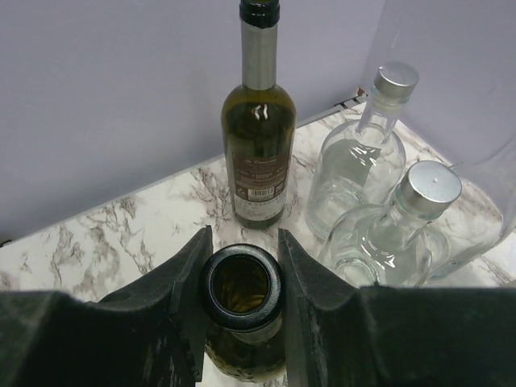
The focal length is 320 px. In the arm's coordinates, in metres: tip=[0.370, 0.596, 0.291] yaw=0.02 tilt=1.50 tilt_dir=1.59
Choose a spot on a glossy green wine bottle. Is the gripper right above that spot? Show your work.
Glossy green wine bottle: at (259, 110)
Going straight down, the gripper lands at: (249, 348)
Gap right in the image ≈ 0.007 m
Gap up in the image ≈ 0.153 m
Image right, in the arm's axes = (cos(yaw), sin(yaw)) = (cos(0.02), sin(0.02)) = (1.000, 0.020)
Image up, in the arm's axes = (-sin(yaw), cos(yaw)) = (-0.020, 1.000)
Move = gap right × image right + gap up × image up = 0.007 × (1.000, 0.020) + 0.153 × (-0.020, 1.000) = (0.004, 0.153) m
New position = tip + move = (0.370, 0.596) + (0.004, 0.153) = (0.374, 0.749) m
Length of the move = √(0.004² + 0.153²) = 0.153 m
Lined up (within 0.02 m)? 0.153 ≥ 0.02, so no
